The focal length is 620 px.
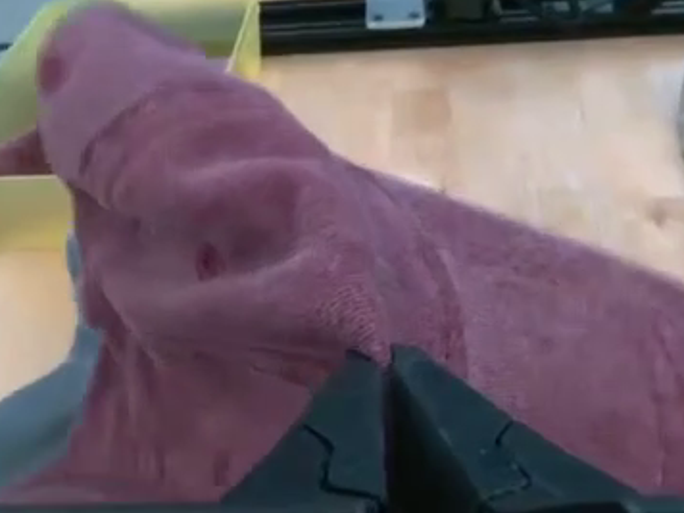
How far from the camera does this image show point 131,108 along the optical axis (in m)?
0.139

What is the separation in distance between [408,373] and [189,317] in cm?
5.4

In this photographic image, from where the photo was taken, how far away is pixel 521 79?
0.505 meters

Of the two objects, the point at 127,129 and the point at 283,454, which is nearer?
the point at 283,454

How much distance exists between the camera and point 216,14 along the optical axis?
1.647ft

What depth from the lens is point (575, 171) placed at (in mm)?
422

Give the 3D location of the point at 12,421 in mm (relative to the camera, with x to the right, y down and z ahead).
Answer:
(-136, 68, 250)

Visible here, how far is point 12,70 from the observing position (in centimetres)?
46.9

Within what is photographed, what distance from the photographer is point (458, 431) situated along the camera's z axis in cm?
7.3

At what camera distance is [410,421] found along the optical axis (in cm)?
8.3

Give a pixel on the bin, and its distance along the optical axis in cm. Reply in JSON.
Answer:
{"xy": [6, 206], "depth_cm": 37.2}

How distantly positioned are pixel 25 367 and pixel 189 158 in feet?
0.871

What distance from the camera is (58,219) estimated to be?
0.379 metres

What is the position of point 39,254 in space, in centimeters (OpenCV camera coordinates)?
(-20.2, -0.1, 40.6)

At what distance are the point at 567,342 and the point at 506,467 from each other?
73mm

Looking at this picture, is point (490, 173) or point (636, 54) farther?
point (636, 54)

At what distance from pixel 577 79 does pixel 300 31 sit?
238 mm
